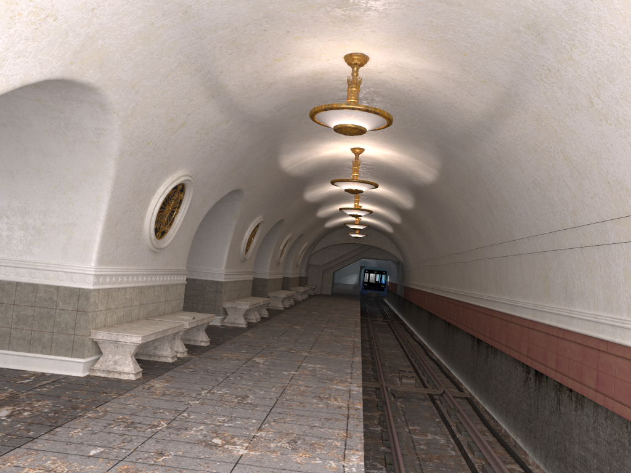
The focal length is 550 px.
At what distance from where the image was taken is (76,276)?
6.17 m

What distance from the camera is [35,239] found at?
625 cm

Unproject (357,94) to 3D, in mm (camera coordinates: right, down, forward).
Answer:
(495, -1691, 6508)

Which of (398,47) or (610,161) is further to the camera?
(398,47)

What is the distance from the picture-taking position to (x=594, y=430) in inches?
236

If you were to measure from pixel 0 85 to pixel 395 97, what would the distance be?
17.1ft

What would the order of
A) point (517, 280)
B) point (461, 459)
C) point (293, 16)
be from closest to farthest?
point (293, 16) < point (461, 459) < point (517, 280)

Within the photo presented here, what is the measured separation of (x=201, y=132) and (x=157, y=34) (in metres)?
2.47

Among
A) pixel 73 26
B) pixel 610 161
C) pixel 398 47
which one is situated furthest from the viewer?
pixel 398 47

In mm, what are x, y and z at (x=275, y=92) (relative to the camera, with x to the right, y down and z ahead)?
(-538, -1956, 7399)

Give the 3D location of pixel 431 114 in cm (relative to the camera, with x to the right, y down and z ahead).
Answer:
(169, -177, 794)

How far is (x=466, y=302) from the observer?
1289 cm

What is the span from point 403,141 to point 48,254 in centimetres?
631

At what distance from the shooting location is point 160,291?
830 centimetres

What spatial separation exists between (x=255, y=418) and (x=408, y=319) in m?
23.5

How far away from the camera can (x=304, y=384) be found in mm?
6733

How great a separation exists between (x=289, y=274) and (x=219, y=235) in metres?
12.1

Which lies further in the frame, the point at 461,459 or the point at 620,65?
the point at 461,459

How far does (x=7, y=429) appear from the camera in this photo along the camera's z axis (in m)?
4.15

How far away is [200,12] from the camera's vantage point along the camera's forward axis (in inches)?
192

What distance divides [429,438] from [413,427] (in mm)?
591

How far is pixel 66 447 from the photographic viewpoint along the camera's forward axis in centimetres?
389

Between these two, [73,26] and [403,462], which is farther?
[403,462]
